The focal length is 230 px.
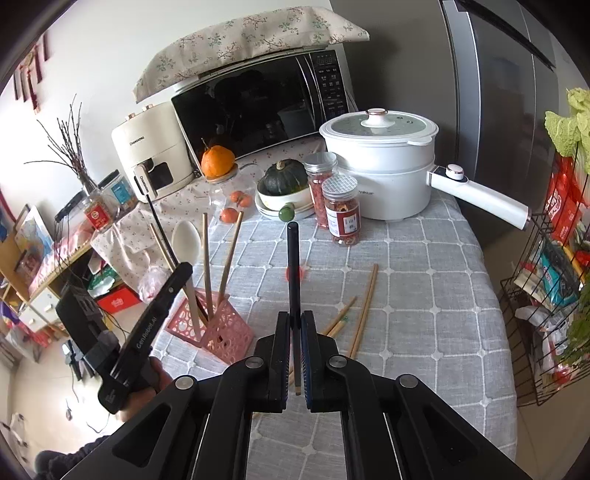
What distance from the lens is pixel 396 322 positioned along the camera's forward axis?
0.28 metres

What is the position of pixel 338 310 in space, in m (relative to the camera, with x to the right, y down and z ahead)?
(0.061, 0.074, 0.324)

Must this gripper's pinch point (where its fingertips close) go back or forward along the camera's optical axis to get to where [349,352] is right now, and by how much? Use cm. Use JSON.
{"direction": "forward", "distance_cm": 14.6}

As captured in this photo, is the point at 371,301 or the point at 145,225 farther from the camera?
the point at 145,225

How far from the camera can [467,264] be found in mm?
301

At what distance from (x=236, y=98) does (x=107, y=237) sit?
0.62m

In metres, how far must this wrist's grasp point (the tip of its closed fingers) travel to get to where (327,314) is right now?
0.20

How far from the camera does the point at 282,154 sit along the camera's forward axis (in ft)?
2.00

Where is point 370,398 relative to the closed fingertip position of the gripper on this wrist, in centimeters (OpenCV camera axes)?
(2.1, 0.6, -7.2)

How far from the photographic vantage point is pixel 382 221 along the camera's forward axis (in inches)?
16.63

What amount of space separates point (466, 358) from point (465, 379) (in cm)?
2.9

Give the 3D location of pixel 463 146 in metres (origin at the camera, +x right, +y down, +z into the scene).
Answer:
(0.394, -0.267, 0.380)

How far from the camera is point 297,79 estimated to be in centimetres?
44.0

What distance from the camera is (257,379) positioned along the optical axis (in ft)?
0.24

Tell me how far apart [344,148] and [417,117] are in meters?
0.20

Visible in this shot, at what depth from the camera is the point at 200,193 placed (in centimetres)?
62.8

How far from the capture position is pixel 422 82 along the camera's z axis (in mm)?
381

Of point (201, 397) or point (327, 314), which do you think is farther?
point (327, 314)

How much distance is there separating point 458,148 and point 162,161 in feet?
2.61

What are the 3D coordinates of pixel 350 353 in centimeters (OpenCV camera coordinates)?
(7.0, 12.2, 27.3)

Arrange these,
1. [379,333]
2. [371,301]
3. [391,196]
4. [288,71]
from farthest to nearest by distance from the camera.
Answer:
[288,71], [391,196], [371,301], [379,333]

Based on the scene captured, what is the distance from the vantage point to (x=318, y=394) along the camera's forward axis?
65 millimetres

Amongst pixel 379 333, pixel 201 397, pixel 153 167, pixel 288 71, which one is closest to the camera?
pixel 201 397

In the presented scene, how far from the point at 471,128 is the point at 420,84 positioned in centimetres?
18.9

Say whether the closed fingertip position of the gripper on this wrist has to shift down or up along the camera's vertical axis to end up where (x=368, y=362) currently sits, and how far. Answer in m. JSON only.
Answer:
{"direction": "down", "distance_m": 0.094}

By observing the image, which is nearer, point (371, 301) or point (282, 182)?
point (371, 301)

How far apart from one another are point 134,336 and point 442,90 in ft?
2.27
